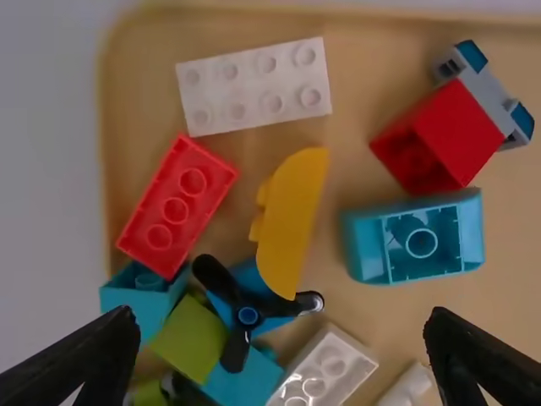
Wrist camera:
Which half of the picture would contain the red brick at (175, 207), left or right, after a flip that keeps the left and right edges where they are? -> Left.
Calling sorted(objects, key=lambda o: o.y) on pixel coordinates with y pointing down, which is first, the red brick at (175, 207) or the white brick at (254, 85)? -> The white brick.
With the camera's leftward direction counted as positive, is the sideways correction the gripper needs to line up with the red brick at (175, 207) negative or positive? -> Positive.
